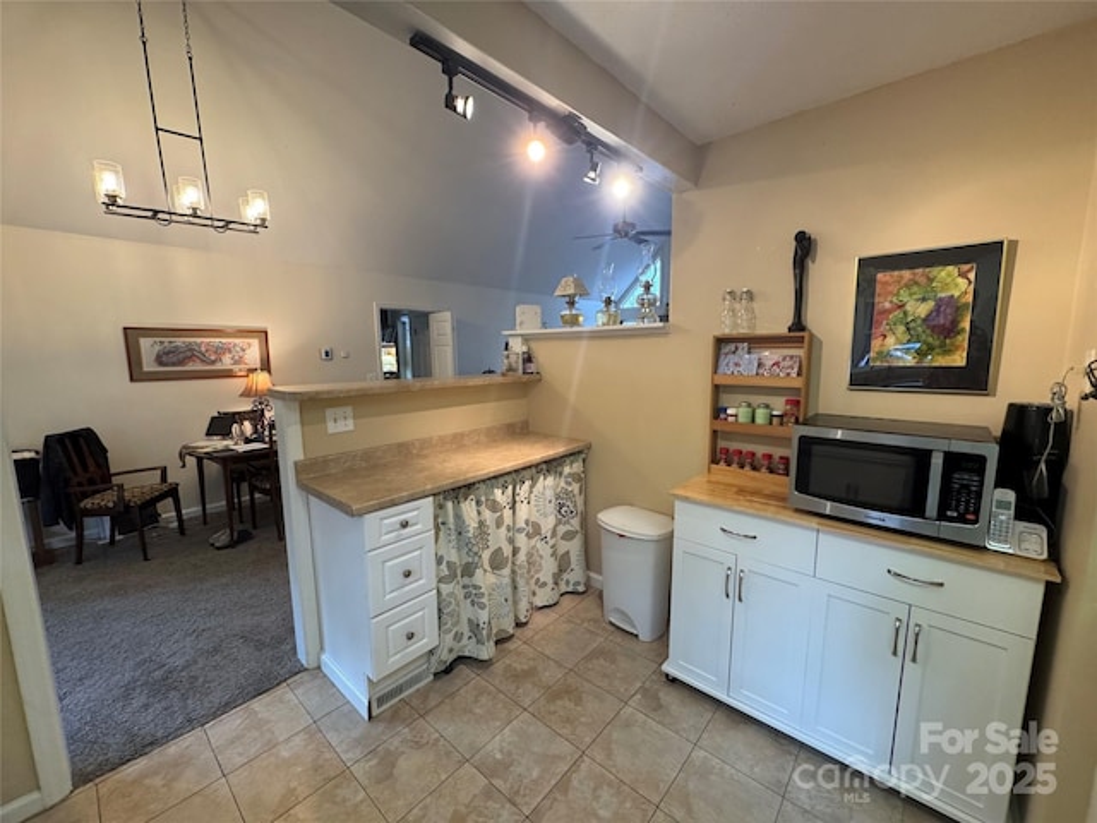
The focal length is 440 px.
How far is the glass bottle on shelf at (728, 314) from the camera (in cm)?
208.2
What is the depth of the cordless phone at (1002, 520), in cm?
131.6
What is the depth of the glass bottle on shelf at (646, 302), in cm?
251.4
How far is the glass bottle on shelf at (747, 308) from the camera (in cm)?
204.9
